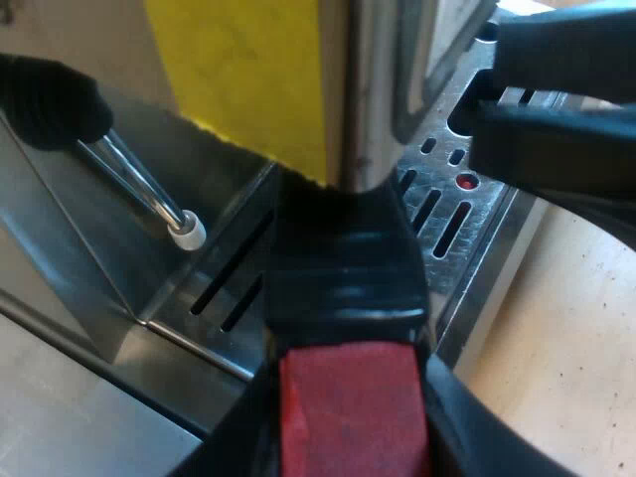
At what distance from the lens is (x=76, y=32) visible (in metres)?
0.083

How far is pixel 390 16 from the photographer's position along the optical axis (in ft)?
0.217

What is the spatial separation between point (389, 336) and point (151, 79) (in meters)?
0.051

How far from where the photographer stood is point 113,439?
239mm

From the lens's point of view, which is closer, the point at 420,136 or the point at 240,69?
the point at 240,69

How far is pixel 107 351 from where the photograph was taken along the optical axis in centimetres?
25.3

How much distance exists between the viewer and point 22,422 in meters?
0.243

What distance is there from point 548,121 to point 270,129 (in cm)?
10.9

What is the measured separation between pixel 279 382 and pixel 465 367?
0.186 meters

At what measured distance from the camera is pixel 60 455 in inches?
9.28

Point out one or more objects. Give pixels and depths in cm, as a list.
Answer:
- drip tray (446,215): 28.9 cm
- pale tan tabletop (571,349): 31.3 cm
- steam wand (139,179): 21.5 cm

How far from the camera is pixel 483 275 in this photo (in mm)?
274

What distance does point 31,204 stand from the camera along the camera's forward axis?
186 mm

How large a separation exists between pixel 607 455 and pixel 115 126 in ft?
0.841

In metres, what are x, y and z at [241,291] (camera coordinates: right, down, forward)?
(-0.037, 0.017, 0.266)

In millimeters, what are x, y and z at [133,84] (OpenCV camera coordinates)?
(-27, -24, 86)

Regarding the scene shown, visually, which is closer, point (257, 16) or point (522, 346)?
point (257, 16)

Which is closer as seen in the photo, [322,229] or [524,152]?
[322,229]
